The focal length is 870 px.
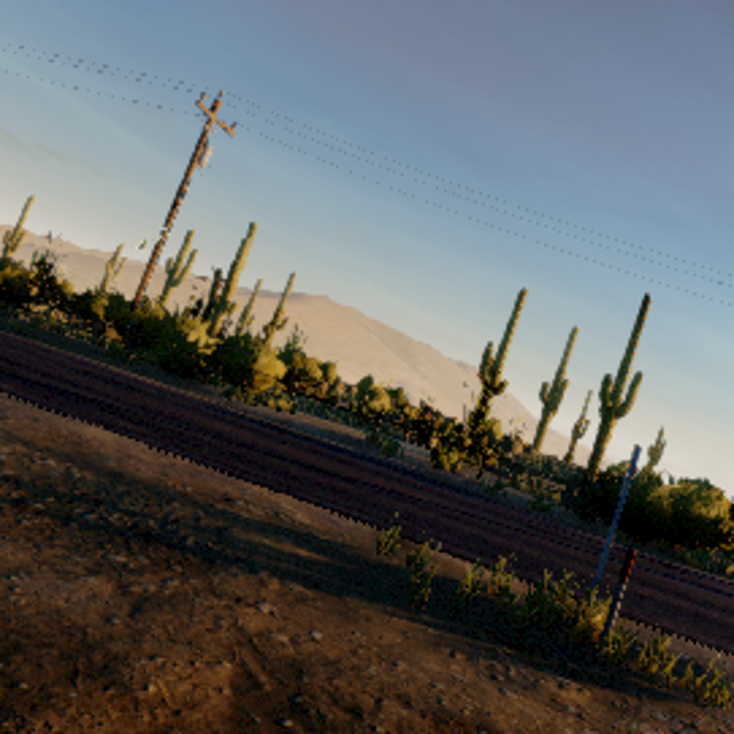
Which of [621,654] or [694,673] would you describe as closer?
[621,654]

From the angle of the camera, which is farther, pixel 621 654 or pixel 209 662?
pixel 621 654

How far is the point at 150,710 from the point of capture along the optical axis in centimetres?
426

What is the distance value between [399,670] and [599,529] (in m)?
15.5

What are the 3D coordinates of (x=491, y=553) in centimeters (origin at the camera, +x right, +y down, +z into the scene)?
(160, 226, 1066)

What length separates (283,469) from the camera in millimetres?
12388

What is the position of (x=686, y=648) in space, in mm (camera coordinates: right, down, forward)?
(3321, 2880, 8690)

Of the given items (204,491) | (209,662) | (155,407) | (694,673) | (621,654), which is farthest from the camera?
(155,407)

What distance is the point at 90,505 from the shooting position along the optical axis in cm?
757

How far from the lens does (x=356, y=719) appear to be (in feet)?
15.6

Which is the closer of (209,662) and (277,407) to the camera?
(209,662)

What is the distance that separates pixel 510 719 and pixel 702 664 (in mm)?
3719

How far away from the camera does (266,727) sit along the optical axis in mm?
4454

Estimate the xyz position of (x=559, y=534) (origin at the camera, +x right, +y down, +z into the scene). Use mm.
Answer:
(3540, 2984, 15399)

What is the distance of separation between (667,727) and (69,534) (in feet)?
14.6

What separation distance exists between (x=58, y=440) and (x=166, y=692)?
586 centimetres

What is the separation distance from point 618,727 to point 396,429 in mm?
26199

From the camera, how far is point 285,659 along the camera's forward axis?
211 inches

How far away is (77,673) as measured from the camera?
176 inches

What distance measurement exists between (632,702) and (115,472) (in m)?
5.31

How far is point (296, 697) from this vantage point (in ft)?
15.9

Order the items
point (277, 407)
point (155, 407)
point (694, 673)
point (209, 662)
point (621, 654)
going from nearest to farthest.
point (209, 662) → point (621, 654) → point (694, 673) → point (155, 407) → point (277, 407)

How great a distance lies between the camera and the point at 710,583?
15238 mm
